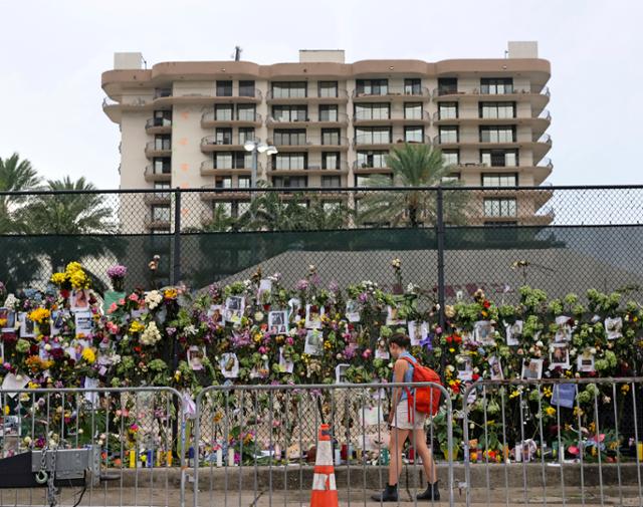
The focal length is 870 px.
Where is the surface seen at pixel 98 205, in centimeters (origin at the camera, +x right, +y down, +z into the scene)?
(-349, -76, 1362)

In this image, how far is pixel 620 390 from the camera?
9.87 meters

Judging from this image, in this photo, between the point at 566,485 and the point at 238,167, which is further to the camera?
the point at 238,167

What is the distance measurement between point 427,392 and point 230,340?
3046 millimetres

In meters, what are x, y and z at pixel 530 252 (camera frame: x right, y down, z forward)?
(2.53, -0.01, 10.49)

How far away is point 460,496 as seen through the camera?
28.6ft

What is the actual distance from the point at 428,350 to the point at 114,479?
380 cm

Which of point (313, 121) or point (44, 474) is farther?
point (313, 121)

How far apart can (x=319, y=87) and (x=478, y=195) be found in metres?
65.4

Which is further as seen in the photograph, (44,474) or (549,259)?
(549,259)

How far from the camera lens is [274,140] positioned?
78000 millimetres

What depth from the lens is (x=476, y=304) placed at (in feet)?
33.7

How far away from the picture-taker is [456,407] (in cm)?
1002

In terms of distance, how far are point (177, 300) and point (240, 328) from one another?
0.83 m

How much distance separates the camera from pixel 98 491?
8961 millimetres

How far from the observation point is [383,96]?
7706cm

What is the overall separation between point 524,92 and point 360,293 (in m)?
70.9

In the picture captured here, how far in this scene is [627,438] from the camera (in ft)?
32.4

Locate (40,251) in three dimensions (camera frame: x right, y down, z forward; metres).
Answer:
(-3.49, -0.02, 10.80)

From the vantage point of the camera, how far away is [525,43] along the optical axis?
261ft

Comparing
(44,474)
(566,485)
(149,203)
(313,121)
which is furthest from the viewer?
(313,121)

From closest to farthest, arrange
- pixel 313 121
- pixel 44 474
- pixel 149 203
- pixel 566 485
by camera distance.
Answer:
pixel 44 474, pixel 566 485, pixel 149 203, pixel 313 121

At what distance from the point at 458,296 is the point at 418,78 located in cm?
7022
